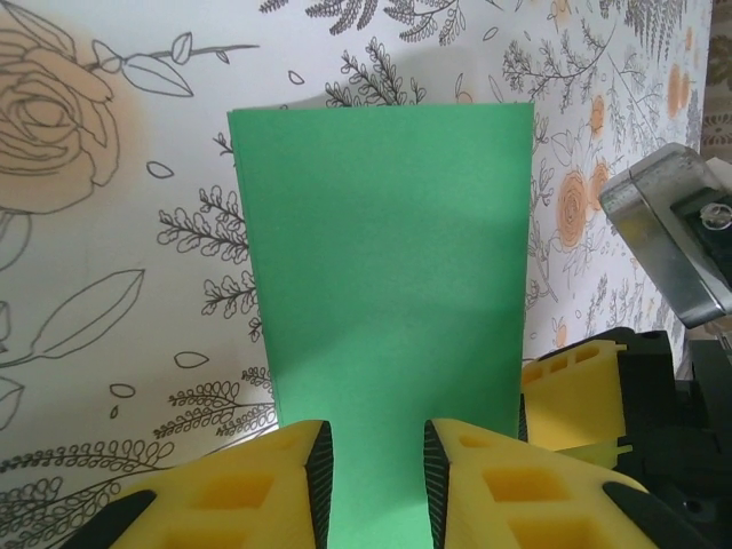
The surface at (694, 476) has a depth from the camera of nine centimetres.
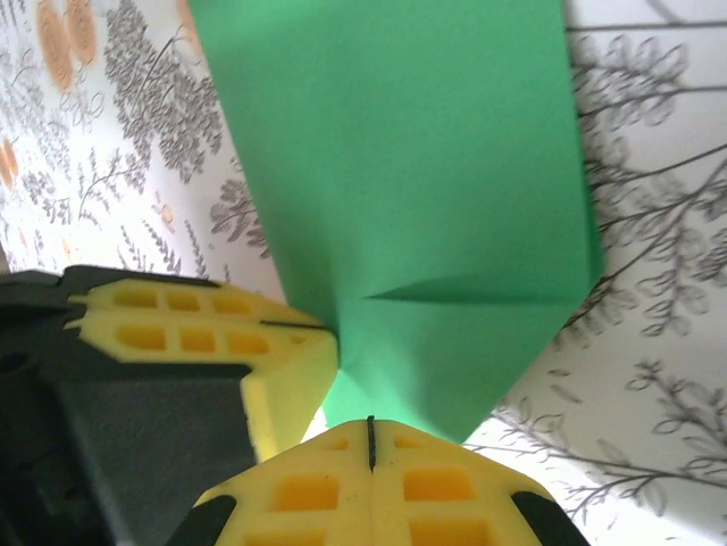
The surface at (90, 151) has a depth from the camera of twenty-two centimetres.
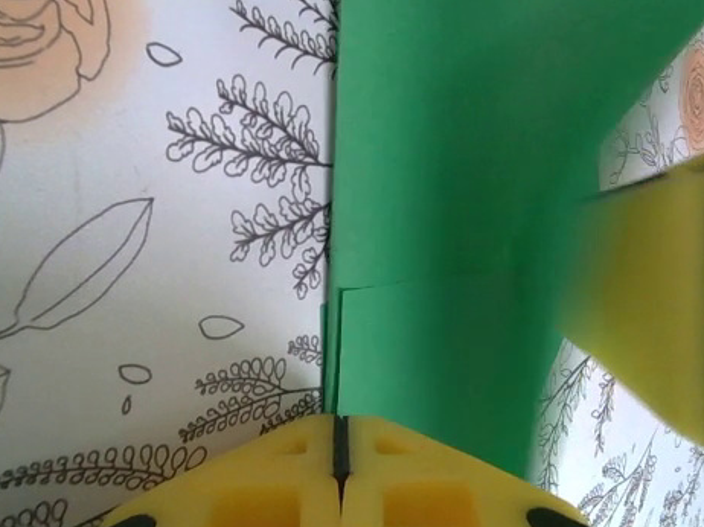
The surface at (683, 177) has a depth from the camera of seven centimetres.
